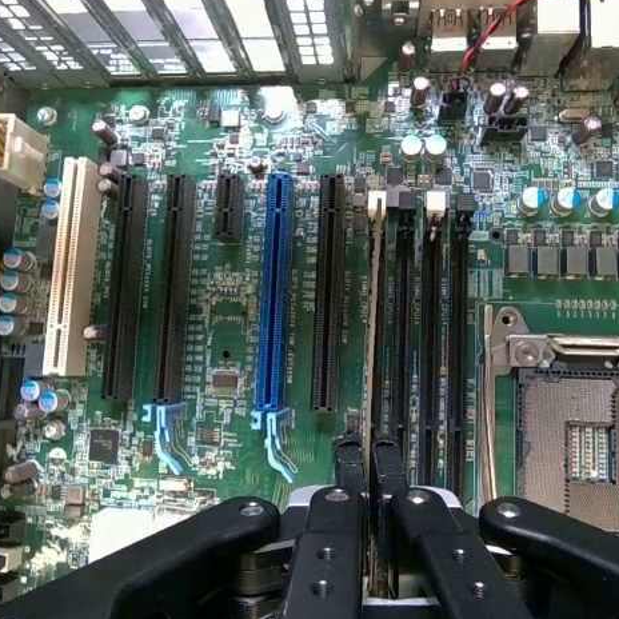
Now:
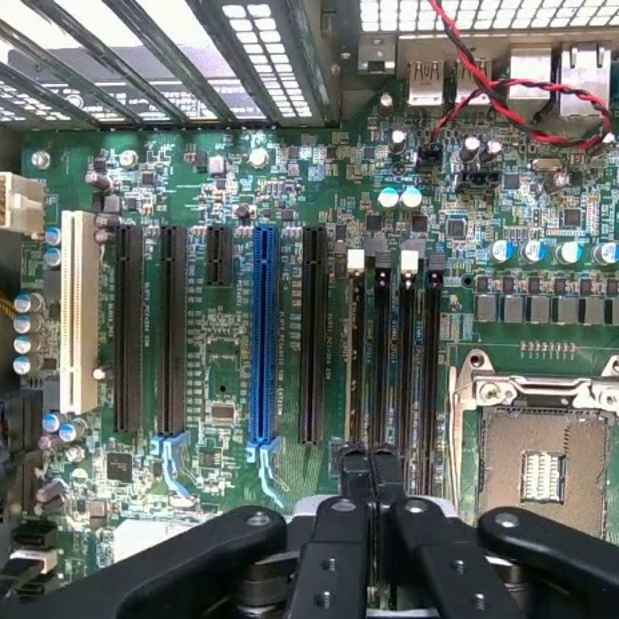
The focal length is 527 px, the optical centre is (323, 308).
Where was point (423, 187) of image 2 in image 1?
[446, 139]
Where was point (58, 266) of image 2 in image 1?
[54, 219]
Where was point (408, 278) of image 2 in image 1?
[434, 228]
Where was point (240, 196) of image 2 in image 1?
[254, 151]
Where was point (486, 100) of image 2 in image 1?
[511, 45]
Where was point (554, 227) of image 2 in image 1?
[585, 179]
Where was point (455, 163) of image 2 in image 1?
[479, 116]
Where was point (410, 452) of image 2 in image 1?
[436, 424]
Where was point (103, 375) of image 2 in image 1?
[94, 334]
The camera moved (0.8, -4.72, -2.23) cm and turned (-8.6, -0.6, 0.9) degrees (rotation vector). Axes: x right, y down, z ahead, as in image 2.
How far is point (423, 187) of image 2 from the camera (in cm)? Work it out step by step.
In image 1: (446, 139)
Lens distortion: small
With the camera's turn undone = (446, 139) rotated by (8.6, 0.6, -0.9) degrees = (456, 44)
Shift in y = 44 - 187 = -143 px
Pixels from centre = 44 - 308 = -264 px
Depth = (focal length * move down - pixels from centre * move ahead) / shift = (527 * (-4.72) - (-264) * (-2.23)) / (-143) = (-2487.44 - 588.72) / (-143) = -3076.16 / (-143) = 21.5 cm
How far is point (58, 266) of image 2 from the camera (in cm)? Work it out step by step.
In image 1: (54, 219)
Lens distortion: small
With the camera's turn undone = (54, 219) rotated by (8.6, 0.6, -0.9) degrees = (49, 140)
Shift in y = 140 - 266 = -126 px
Pixels from centre = 140 - 308 = -168 px
Depth = (focal length * move down - pixels from centre * move ahead) / shift = (527 * (-4.72) - (-168) * (-2.23)) / (-126) = (-2487.44 - 374.64) / (-126) = -2862.08 / (-126) = 22.7 cm
